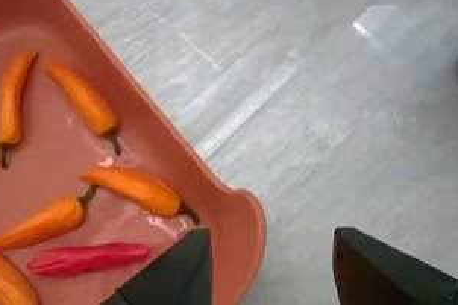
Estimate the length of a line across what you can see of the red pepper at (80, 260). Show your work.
Real span ≈ 6.1 cm
Edges: (27, 265), (148, 254)
Span in pixels = √((148 - 27)² + (265 - 254)²) = 121 px
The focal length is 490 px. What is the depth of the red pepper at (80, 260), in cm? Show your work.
Depth = focal length × real span / span in pixels = 490 × 6.1 / 121 = 24.7 cm
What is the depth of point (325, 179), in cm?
27.4
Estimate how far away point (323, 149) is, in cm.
27.7
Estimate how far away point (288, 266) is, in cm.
26.5
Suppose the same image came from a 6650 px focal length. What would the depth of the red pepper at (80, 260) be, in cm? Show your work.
Depth = focal length × real span / span in pixels = 6650 × 6.1 / 121 = 335.2 cm
